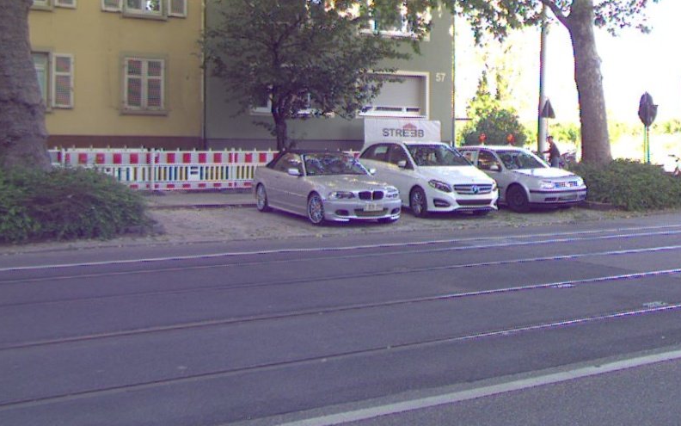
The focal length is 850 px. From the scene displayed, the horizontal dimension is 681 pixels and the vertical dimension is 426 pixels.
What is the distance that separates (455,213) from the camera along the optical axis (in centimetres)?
1724

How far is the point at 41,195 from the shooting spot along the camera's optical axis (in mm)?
13756

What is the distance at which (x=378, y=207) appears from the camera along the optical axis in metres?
16.1

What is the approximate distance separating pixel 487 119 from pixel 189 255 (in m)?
21.5

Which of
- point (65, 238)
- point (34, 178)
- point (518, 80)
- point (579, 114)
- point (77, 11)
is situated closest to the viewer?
point (65, 238)

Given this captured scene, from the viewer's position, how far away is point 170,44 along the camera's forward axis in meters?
27.7

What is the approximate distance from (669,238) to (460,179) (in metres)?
6.06

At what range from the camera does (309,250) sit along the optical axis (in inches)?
422

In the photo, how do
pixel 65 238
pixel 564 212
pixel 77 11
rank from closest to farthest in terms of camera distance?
pixel 65 238
pixel 564 212
pixel 77 11

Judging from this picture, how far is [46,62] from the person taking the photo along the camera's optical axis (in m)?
26.0

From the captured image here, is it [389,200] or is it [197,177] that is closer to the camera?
[389,200]

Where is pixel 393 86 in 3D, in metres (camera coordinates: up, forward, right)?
(4.59, 31.59, 2.01)

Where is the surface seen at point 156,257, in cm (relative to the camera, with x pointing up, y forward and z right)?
(-49, 1023, -213)

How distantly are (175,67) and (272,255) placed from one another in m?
18.6

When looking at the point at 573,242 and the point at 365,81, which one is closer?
the point at 573,242

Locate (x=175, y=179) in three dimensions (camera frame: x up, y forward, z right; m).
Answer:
(0.83, 21.62, -4.07)

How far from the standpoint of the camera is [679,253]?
10.3 m

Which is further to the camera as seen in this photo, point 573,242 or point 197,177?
point 197,177

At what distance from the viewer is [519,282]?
27.3 feet

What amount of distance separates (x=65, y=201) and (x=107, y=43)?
1431cm

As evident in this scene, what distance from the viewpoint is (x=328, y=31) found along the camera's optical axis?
2771 cm

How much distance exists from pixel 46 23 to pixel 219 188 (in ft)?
28.3

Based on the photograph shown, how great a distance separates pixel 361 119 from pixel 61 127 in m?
9.72
